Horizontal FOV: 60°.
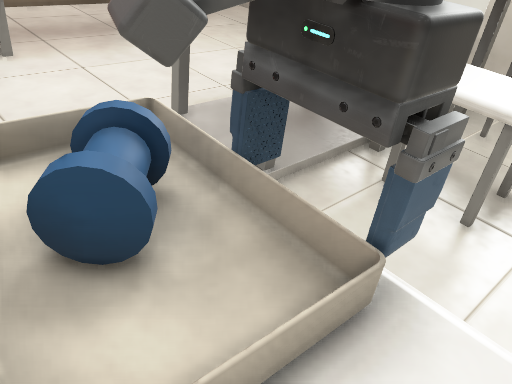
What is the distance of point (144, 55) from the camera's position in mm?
2952

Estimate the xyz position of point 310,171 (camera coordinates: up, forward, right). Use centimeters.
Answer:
(8.8, 189.7, 23.5)

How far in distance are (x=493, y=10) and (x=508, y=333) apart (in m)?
1.878

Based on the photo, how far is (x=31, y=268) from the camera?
8.27 inches

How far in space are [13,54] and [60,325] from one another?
298.7 centimetres

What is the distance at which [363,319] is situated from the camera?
212mm

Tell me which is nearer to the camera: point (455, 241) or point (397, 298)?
point (397, 298)

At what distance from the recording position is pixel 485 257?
5.033 feet

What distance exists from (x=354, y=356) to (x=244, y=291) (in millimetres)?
58

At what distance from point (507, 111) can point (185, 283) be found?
1.527 m

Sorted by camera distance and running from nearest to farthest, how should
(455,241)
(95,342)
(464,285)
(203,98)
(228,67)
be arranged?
(95,342) < (464,285) < (455,241) < (203,98) < (228,67)

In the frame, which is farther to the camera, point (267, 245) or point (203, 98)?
point (203, 98)

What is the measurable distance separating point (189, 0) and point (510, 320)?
57.10 inches

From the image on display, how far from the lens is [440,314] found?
0.221 metres

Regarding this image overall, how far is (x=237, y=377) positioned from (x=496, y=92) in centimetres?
172.0

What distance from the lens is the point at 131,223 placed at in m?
0.201

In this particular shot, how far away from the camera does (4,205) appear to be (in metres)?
0.247

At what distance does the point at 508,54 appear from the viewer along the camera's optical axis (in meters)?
3.015

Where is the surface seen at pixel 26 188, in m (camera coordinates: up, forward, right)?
(0.002, 0.263, -0.137)

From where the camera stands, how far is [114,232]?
201mm

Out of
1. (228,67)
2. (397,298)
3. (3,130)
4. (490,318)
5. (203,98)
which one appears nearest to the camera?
(397,298)

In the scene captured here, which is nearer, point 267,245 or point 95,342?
point 95,342

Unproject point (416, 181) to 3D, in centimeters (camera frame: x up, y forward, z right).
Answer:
(0.4, 18.7, 6.8)
